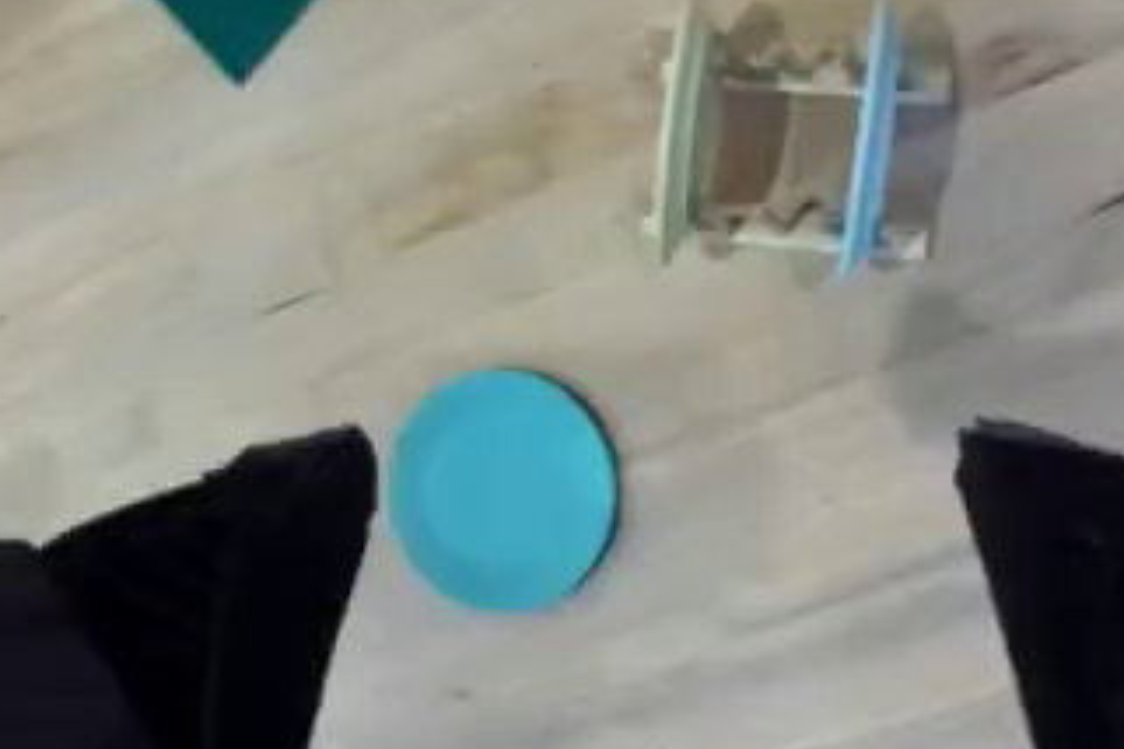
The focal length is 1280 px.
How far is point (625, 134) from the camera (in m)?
0.593
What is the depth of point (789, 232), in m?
0.556
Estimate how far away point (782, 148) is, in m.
0.572
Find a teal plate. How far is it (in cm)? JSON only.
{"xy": [498, 484], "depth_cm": 60.4}
